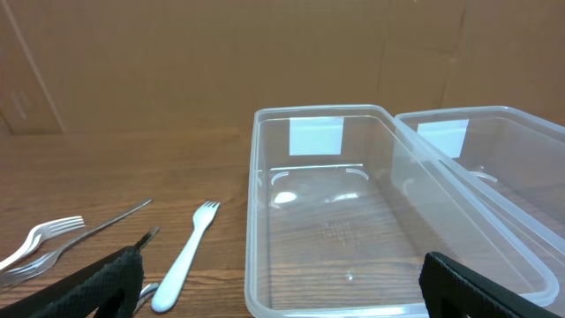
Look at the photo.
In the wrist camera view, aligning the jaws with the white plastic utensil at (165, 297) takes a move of eleven centimetres to the left and sixteen centimetres down.
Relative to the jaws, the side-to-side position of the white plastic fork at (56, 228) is twenty-seven centimetres to the left.
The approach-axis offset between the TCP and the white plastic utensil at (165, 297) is eleven centimetres.
